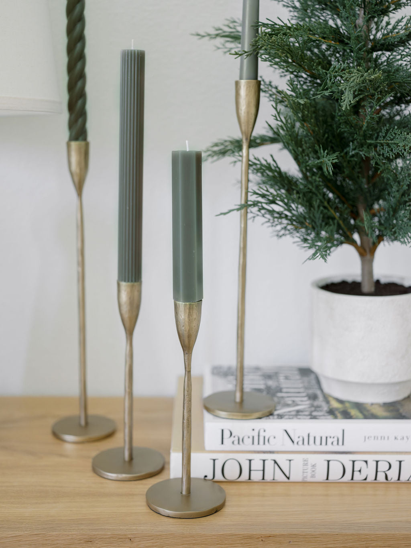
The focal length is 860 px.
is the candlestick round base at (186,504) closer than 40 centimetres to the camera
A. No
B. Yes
A
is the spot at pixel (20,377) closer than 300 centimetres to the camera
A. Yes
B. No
A
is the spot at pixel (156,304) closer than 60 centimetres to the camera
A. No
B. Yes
A
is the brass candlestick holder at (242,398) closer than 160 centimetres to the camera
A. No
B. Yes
B
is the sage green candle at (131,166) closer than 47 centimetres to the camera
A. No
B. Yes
A
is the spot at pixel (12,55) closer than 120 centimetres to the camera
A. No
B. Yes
B
